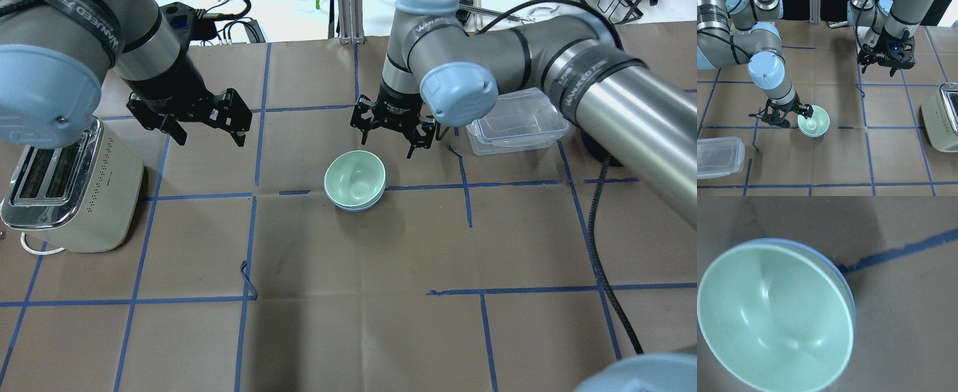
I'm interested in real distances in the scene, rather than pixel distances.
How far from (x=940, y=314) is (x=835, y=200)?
148mm

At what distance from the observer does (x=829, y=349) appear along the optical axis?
1.059 ft

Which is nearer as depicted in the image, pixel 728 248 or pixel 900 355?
pixel 728 248

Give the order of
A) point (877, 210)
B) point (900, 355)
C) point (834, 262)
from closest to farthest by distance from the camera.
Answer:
point (877, 210) → point (834, 262) → point (900, 355)

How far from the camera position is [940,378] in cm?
36.5

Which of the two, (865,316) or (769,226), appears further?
(865,316)

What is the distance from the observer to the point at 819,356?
12.83 inches

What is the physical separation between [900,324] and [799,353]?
102 mm

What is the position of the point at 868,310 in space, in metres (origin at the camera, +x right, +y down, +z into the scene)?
(0.040, 0.016, 0.344)

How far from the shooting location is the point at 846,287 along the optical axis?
0.947 ft

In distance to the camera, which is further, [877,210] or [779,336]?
[779,336]

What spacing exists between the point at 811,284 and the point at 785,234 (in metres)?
0.053

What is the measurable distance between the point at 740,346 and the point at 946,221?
0.718 feet

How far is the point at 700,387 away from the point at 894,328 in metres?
0.224

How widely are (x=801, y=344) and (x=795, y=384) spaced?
0.042 metres

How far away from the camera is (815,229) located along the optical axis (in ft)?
1.049

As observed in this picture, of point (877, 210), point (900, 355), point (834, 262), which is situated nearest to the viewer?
point (877, 210)

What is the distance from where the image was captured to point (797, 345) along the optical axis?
1.126 ft

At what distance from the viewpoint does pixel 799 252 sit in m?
0.258

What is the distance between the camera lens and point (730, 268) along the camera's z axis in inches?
11.62

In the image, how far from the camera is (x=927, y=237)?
12.33 inches

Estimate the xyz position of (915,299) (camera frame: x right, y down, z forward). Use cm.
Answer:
(8.4, 0.5, 33.5)

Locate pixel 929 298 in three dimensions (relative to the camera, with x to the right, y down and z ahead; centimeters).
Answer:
(9.7, 0.4, 33.4)
